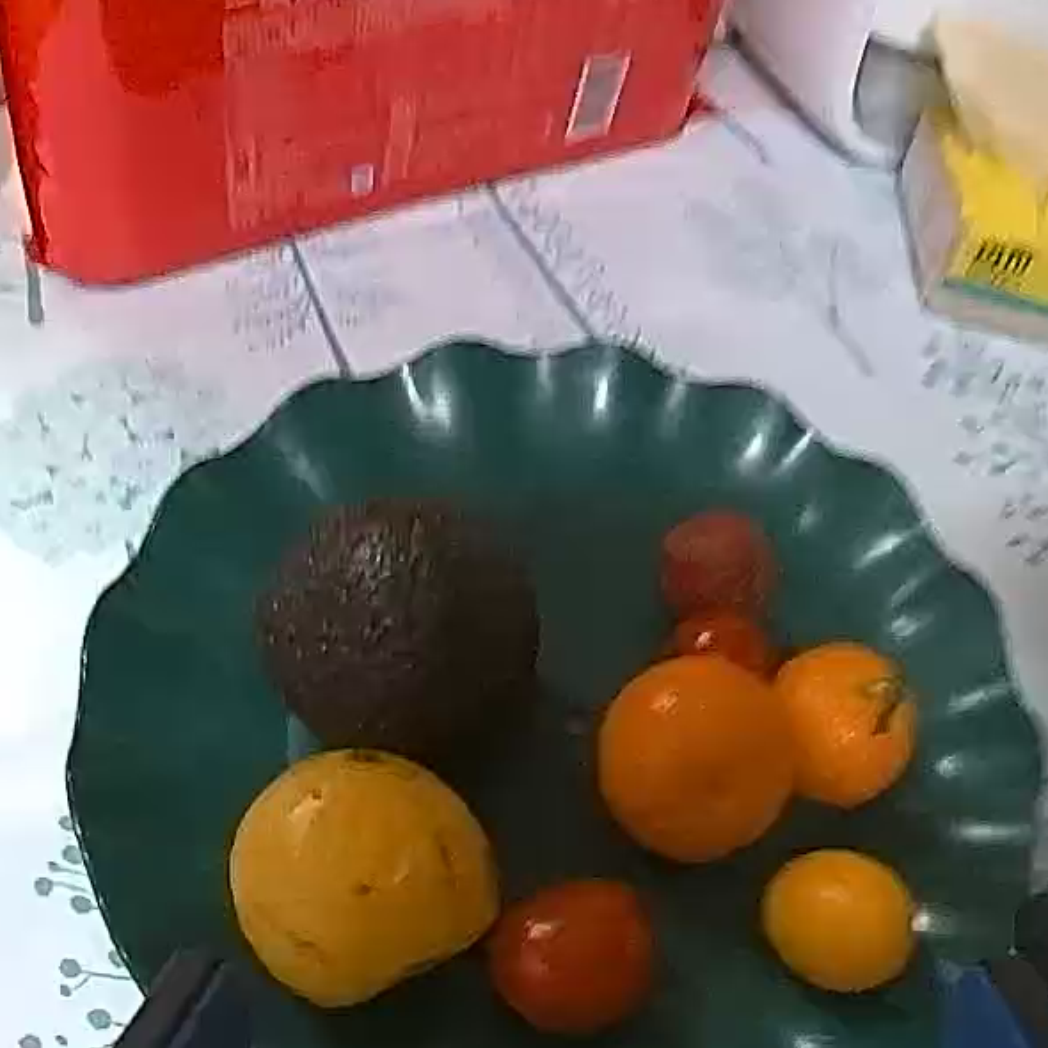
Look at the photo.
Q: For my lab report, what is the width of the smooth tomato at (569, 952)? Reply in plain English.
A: About 3.5 cm.
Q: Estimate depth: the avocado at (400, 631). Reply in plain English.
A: Somewhere near 22.7 cm.
